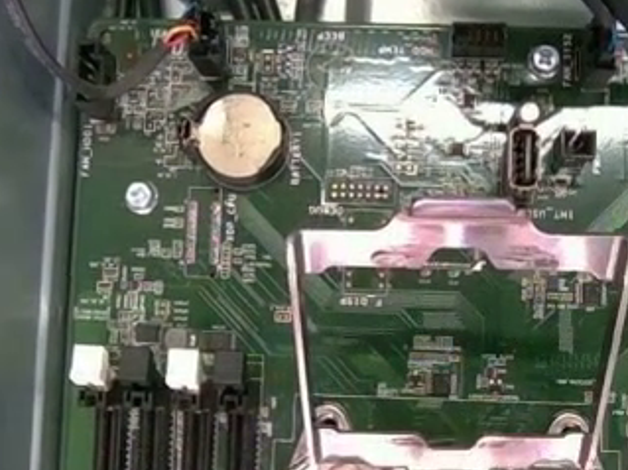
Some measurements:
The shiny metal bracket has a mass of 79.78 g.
Please identify which of the point at (613,329) and the point at (378,8) is nearest the camera.
Answer: Going with the point at (613,329).
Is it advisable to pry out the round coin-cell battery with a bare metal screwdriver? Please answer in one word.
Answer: No
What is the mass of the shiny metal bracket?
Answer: The shiny metal bracket has a mass of 79.78 g.
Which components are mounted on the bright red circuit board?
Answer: The circuit board is green rather than red.
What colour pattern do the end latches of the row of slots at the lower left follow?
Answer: Alternating white and black
